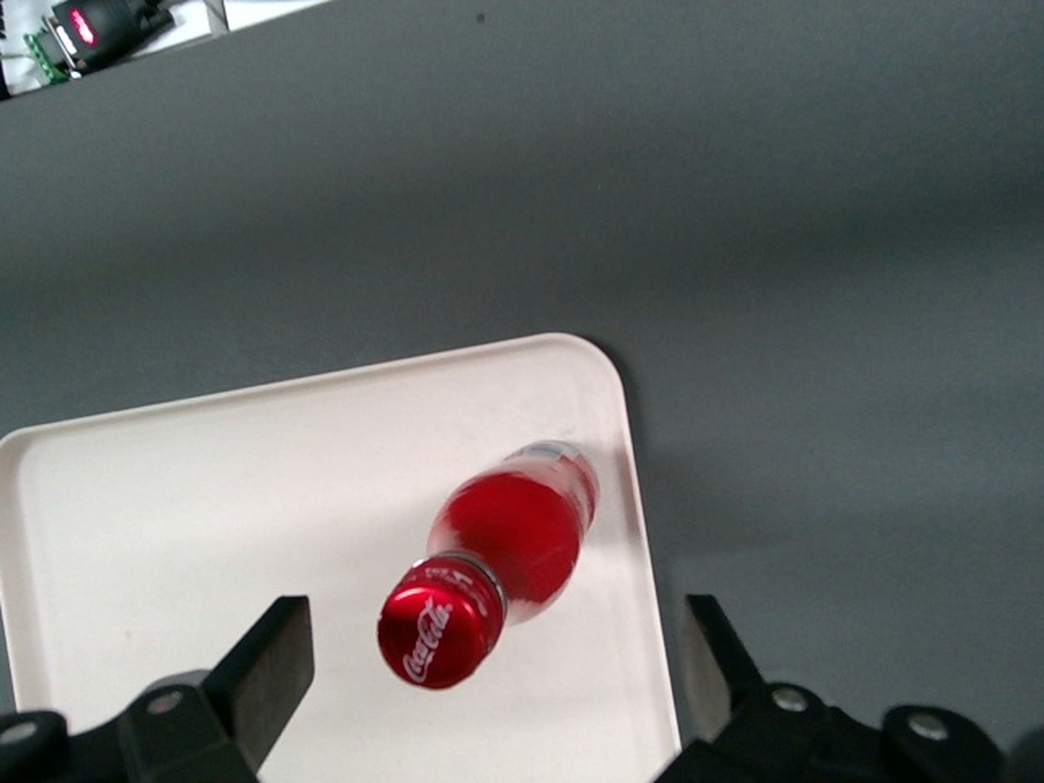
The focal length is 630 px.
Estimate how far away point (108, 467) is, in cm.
36.3
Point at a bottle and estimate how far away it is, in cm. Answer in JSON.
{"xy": [506, 537], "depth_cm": 19.9}
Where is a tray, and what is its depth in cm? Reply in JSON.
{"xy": [157, 522], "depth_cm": 35.8}
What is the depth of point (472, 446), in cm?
33.3
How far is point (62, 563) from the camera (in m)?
0.367
